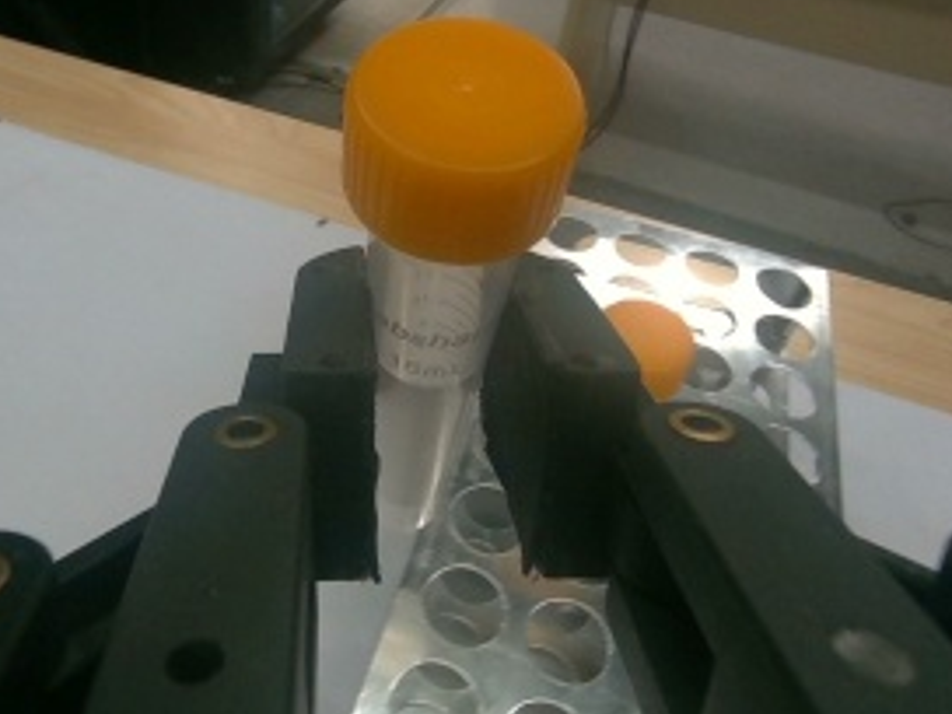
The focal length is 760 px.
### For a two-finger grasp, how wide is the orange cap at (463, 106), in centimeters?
1.9 cm wide.

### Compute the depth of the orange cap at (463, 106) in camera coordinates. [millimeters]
The depth is 61 mm.

